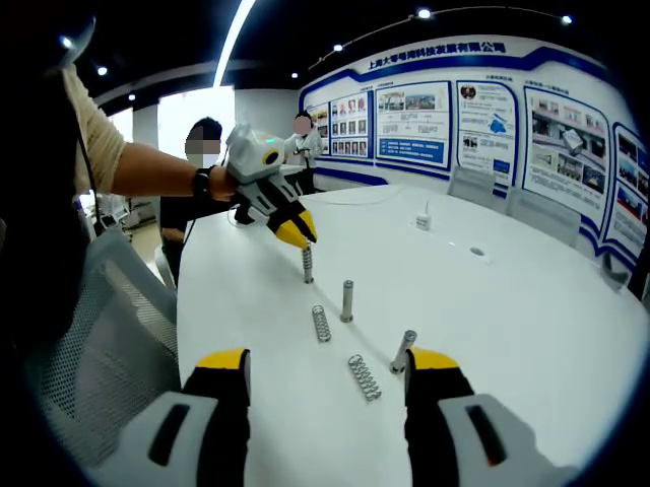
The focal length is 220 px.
Question: What's the z-distance of the surface at (x=316, y=90) from the camera? Roughly is fine.
Answer: 134 in

Question: How much distance separates the camera from the surface at (x=329, y=267)? Roughly is fine.
Answer: 15 in

Question: Quick one: the surface at (x=282, y=432) nearer the lens than the surface at (x=342, y=186)?
Answer: yes

